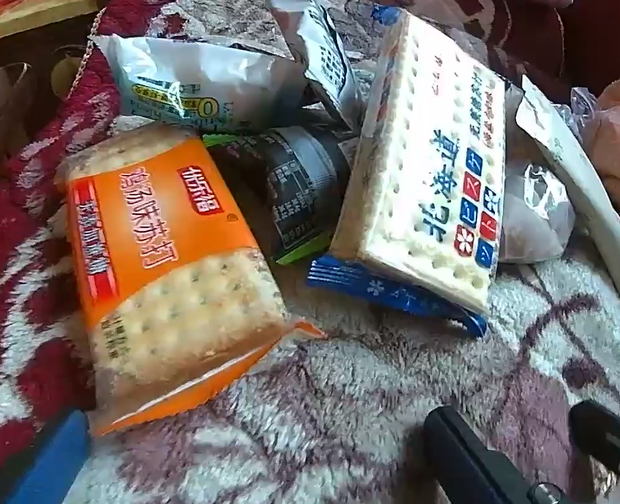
Q: How far away does the spot at pixel [136, 454] sit from the point where this was shot? Report lengths in millimetres. Roughly is fine.
A: 91
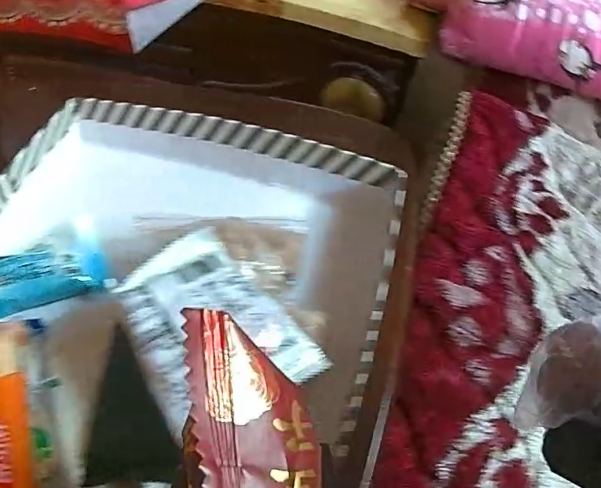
Q: How far away does the spot at pixel [547, 31] sit from the point where this was shot? Report lengths in millimetres. Roughly is fine.
A: 395
